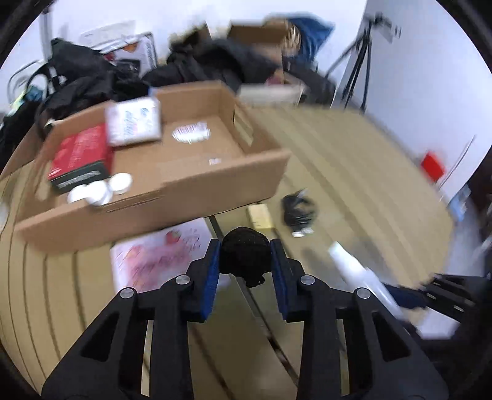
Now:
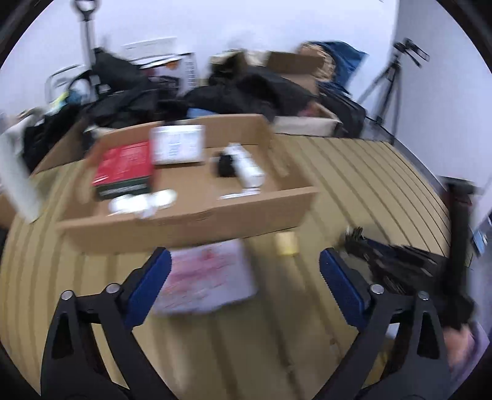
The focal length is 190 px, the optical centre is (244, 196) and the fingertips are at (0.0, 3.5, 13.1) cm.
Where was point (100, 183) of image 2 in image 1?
[55, 176]
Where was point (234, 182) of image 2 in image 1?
[195, 155]
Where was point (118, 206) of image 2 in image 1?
[73, 198]
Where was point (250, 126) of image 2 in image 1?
[210, 96]
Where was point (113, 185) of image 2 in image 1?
[67, 176]
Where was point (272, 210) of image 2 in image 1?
[238, 181]
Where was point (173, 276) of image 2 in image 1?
[137, 268]
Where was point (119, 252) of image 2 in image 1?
[78, 249]
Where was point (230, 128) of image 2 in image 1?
[189, 99]
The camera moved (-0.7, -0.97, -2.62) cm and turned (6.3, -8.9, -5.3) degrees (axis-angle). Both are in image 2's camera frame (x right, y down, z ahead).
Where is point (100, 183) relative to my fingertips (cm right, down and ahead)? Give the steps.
Same point in image 1: (55, 176)
Lens distortion: too large to triangulate
Depth ≈ 22.1 cm
Right of the camera ≈ -21.2 cm
Down from the camera ≈ -1.9 cm
From the fingertips = (right, down, depth) − fingertips = (-21.2, -1.9, 22.1) − (0.0, 3.5, 13.1) = (-21.2, -5.4, 9.0) cm
Between the fingers? no
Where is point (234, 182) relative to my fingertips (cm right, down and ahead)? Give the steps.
Same point in image 1: (195, 155)
Lens distortion: small
Without the rotation = (195, 155) rotated by (-6.3, 8.9, 5.3) degrees = (229, 174)
Parallax in y = 174 − 182 = -8 px, too small to triangulate
Depth ≈ 29.5 cm
Right of the camera = (x − centre x) × depth ÷ focal length = (234 − 244) × 29.5 ÷ 190 = -1.6 cm
Down from the camera = (y − centre y) × depth ÷ focal length = (182 − 196) × 29.5 ÷ 190 = -2.2 cm
From the fingertips = (right, down, depth) − fingertips = (-1.6, -2.2, 29.5) − (0.0, 3.5, 13.1) = (-1.6, -5.7, 16.4) cm
Between the fingers? no
